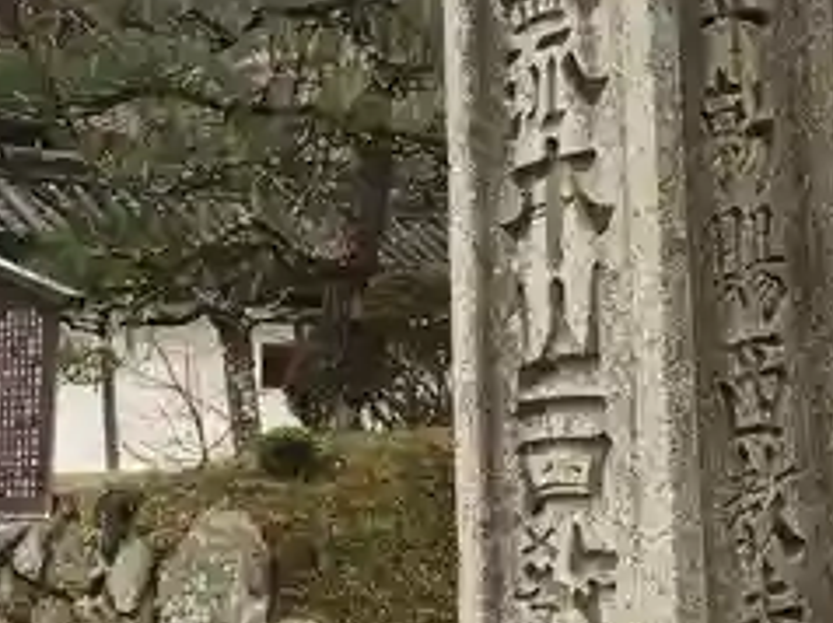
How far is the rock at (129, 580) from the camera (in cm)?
759.0
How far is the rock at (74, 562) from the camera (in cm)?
804.7
